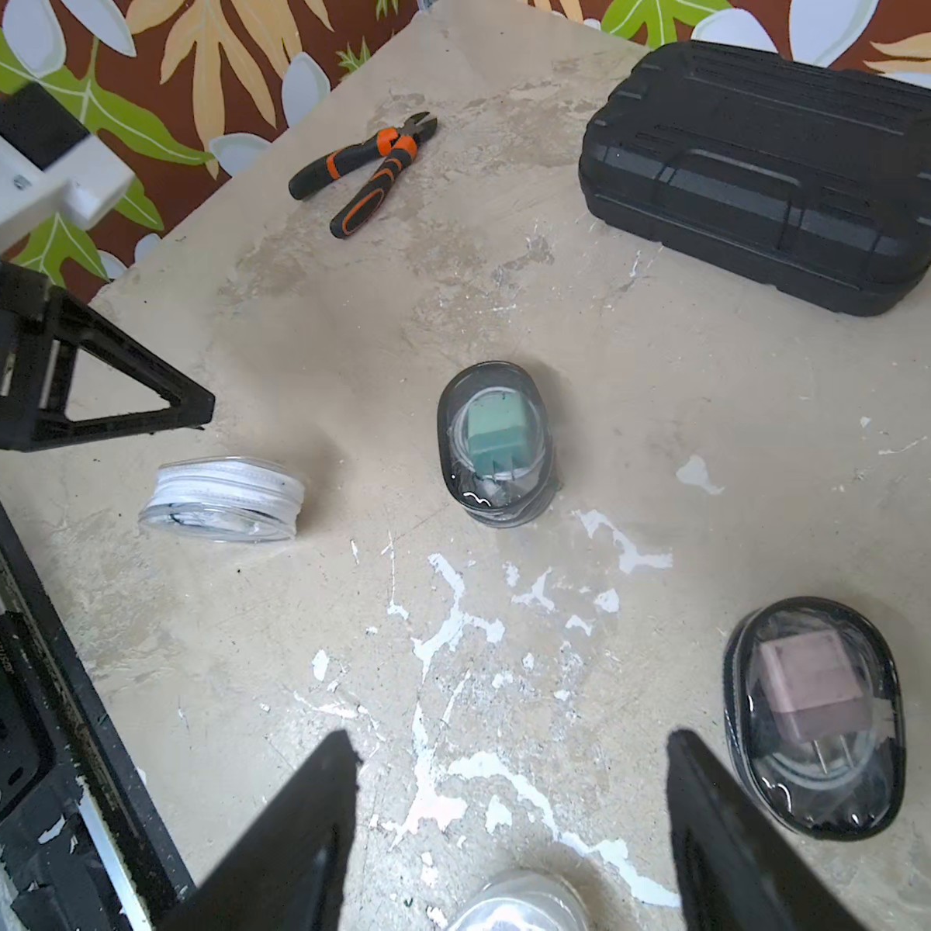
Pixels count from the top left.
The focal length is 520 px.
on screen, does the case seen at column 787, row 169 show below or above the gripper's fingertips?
Above.
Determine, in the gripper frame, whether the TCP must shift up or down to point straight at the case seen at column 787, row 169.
Up.
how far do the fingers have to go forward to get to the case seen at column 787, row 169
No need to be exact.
Approx. 32 cm.
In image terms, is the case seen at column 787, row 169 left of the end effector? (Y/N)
N.
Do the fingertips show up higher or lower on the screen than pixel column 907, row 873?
Higher.
